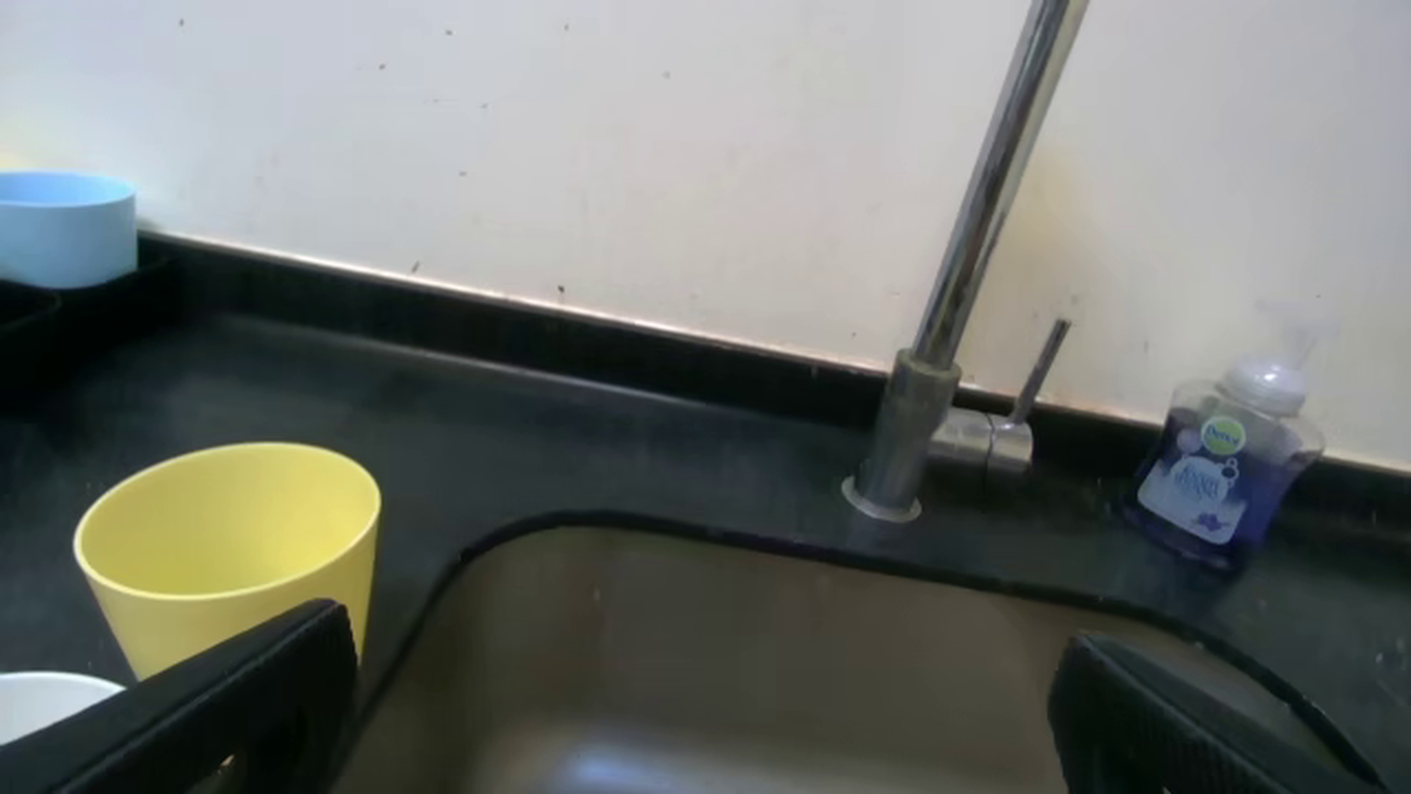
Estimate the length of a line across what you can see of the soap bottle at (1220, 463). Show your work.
Physical span ≈ 15.6 cm
Endpoints: (1166, 546), (1310, 327)
Span in the image = √((1310 − 1166)² + (546 − 327)²) = 262 px
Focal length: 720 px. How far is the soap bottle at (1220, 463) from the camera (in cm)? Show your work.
Depth = focal length × physical span ÷ span in the image = 720 × 15.6 ÷ 262 = 42.9 cm
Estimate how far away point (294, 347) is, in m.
0.48
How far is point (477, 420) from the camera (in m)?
0.44
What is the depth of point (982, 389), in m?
0.52
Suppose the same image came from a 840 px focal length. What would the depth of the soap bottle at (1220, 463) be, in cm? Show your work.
Depth = focal length × physical span ÷ span in the image = 840 × 15.6 ÷ 262 = 50.0 cm
